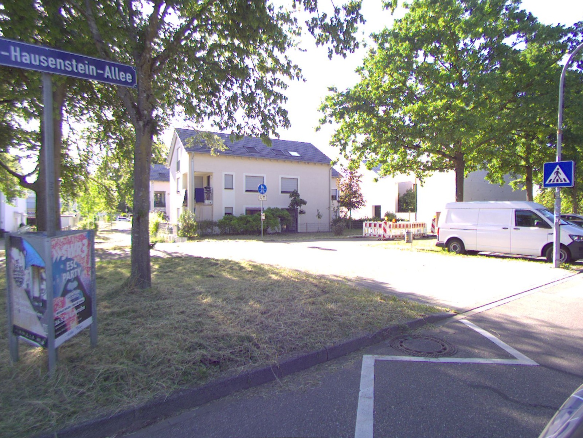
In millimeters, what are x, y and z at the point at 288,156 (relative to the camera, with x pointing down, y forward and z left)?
(-5928, 35357, 292)

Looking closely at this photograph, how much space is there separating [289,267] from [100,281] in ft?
16.1

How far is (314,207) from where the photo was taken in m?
36.8

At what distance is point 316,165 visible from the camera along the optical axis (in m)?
36.9

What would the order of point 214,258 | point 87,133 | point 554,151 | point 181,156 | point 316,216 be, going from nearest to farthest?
point 214,258
point 87,133
point 554,151
point 181,156
point 316,216

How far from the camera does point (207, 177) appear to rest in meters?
34.1

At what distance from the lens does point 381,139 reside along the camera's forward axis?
18857mm

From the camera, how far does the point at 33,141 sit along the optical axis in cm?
1384

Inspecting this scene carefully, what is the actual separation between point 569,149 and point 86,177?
31101mm

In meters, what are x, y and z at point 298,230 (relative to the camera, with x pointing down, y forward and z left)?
(1.07, 35.97, -0.70)

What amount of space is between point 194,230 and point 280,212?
7308mm

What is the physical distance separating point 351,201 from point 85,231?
1500 inches

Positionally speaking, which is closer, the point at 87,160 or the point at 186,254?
the point at 186,254

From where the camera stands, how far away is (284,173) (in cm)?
3511

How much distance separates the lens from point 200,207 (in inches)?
1240

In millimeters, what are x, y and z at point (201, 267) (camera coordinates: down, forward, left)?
(1182, 9209, 2294)

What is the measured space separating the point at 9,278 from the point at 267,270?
6.19 m

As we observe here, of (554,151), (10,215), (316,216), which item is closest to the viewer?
(554,151)

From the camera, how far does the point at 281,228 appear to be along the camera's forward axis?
35011mm

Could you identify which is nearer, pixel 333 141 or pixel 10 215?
pixel 333 141

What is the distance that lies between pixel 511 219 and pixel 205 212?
2425 centimetres

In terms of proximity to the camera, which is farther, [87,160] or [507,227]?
[87,160]

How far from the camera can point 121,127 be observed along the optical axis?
17.6 m
